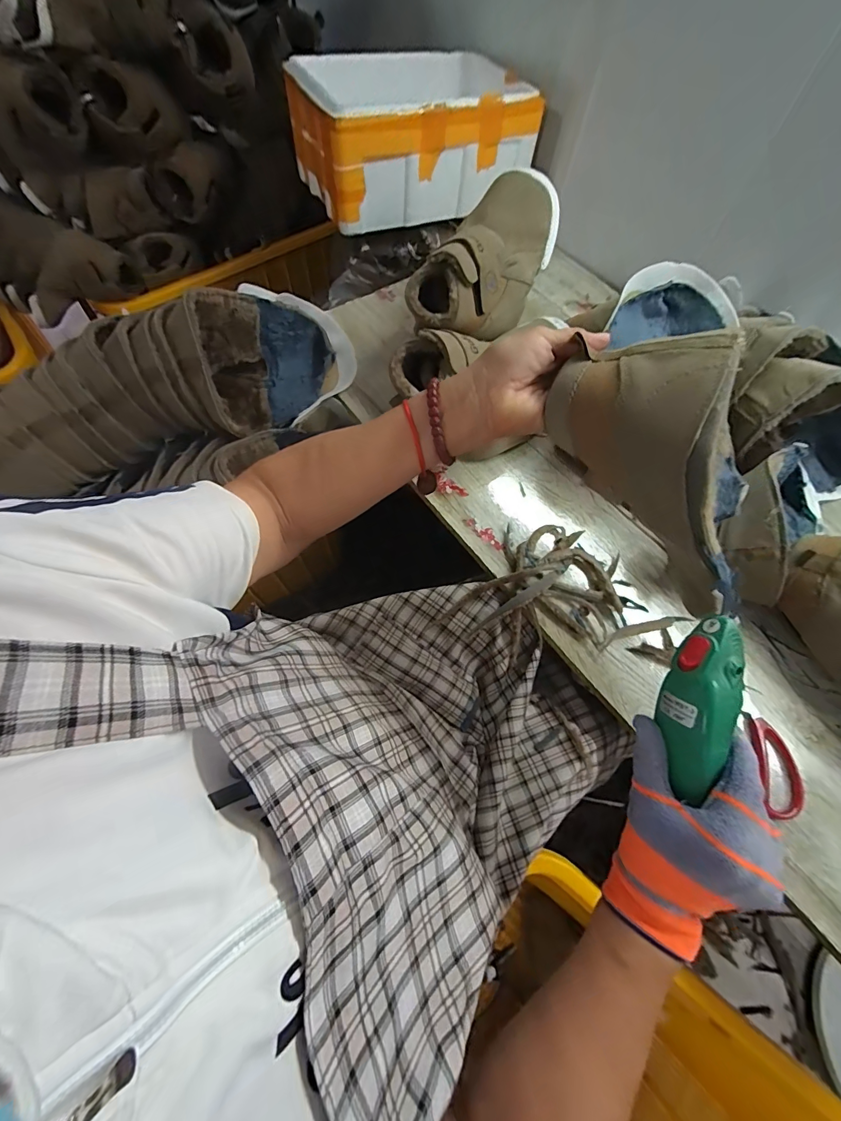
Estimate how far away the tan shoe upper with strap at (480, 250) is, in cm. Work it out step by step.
Edges: (548, 178), (416, 330)
Actual span ≈ 28.3 cm
Span in pixels = √((548 − 416)² + (330 − 178)²) = 201 px
Focal length ≈ 400 px
Depth = focal length × actual span / span in pixels = 400 × 28.3 / 201 = 56.3 cm
